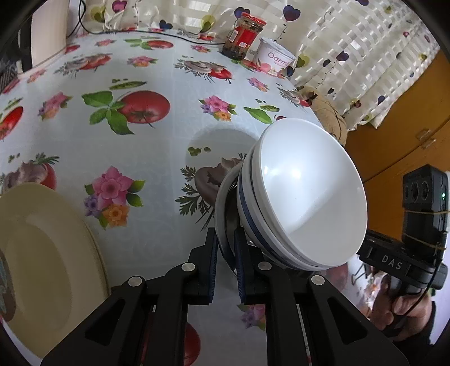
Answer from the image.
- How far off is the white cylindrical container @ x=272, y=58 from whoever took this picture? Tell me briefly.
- 343 mm or so.
